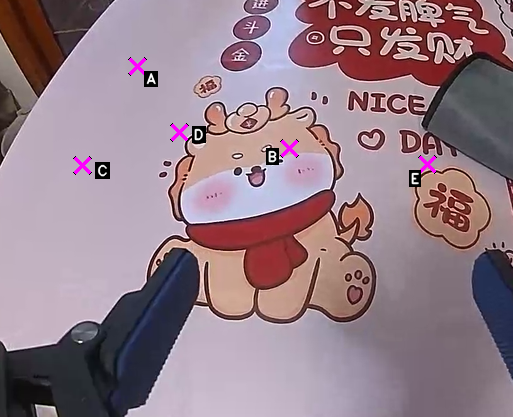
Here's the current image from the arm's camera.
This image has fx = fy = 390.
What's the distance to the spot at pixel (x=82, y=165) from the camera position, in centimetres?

43.9

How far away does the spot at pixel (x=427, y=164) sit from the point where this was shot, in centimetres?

37.4

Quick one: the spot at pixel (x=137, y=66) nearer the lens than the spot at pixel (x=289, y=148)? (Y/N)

N.

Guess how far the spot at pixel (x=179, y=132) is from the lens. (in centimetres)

44.1

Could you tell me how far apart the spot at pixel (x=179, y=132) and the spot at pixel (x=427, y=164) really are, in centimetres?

28.0

